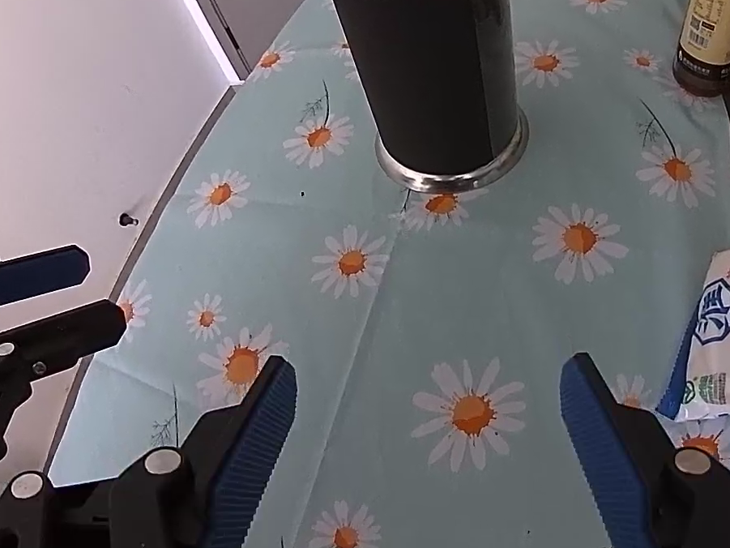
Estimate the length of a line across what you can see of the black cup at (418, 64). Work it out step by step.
Physical span ≈ 9.8 cm
Endpoints: (358, 74), (512, 50)
Span in pixels = √((512 - 358)² + (74 - 50)²) = 156 px
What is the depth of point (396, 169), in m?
0.373
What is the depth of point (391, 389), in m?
0.289
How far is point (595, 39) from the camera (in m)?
0.426
